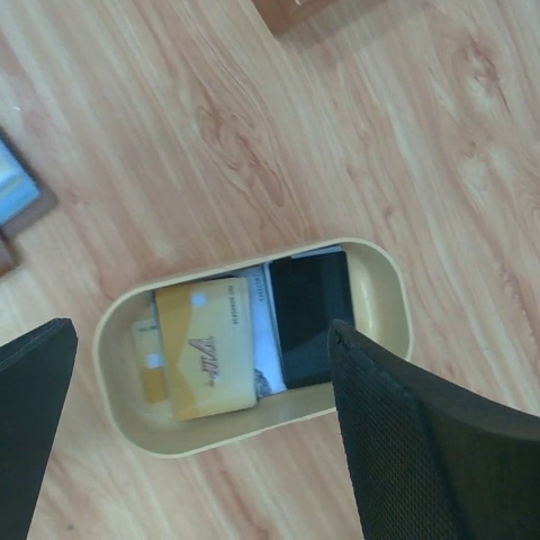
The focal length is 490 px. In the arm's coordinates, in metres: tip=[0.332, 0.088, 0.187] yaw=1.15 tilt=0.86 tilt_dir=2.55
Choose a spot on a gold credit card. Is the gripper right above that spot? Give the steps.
Gold credit card: pixel (204, 306)
Going straight down, the gripper lands at: (157, 292)
Error right in the picture ~ 0.029 m
Error up in the picture ~ -0.009 m
Picture right, in the arm's axes = (cos(yaw), sin(yaw)) = (cos(1.15), sin(1.15)) = (0.408, 0.913)
Picture up, in the arm's axes = (-sin(yaw), cos(yaw)) = (-0.913, 0.408)
Move = error right * picture right + error up * picture up = 0.029 * (0.408, 0.913) + (-0.009) * (-0.913, 0.408) = (0.020, 0.023) m
Target = tip + move = (0.332, 0.088) + (0.020, 0.023) = (0.352, 0.111) m
Distance to move = sqrt(0.020**2 + 0.023**2) = 0.030 m
Lined up (within 0.02 m)? 0.030 >= 0.02, so no
